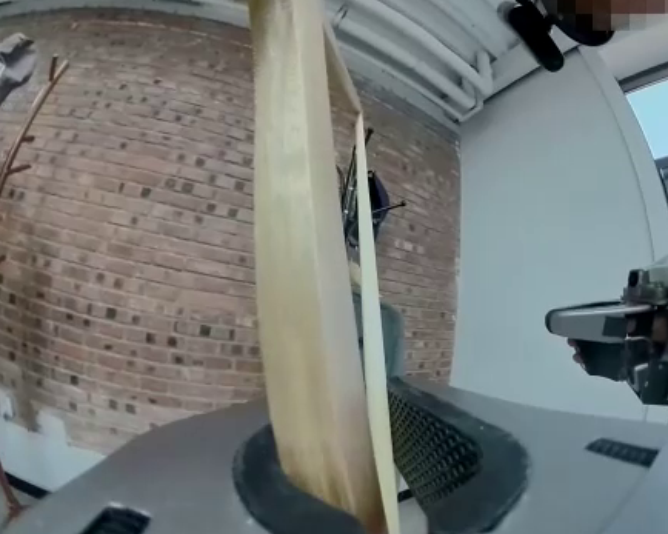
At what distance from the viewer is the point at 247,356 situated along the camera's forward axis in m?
0.892

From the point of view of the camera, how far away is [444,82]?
3.566ft

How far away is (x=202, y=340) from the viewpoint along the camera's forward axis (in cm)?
83.9

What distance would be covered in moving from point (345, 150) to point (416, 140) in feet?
1.849

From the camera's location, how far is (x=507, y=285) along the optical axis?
41.45 inches

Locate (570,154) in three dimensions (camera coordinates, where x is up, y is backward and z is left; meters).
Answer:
(0.598, -0.755, -1.198)

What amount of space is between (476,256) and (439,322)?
1.590 ft

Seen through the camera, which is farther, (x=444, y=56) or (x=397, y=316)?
(x=444, y=56)

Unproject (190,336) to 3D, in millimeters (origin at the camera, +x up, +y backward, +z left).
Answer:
(-261, -824, 555)

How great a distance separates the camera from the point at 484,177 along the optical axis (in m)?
1.297

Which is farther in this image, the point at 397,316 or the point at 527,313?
the point at 527,313

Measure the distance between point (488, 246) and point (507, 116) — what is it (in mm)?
967

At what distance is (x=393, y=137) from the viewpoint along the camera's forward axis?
1.278m

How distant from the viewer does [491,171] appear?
1247mm

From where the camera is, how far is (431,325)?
1239mm

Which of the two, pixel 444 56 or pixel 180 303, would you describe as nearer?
pixel 180 303

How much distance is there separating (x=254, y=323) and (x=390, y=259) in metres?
0.716
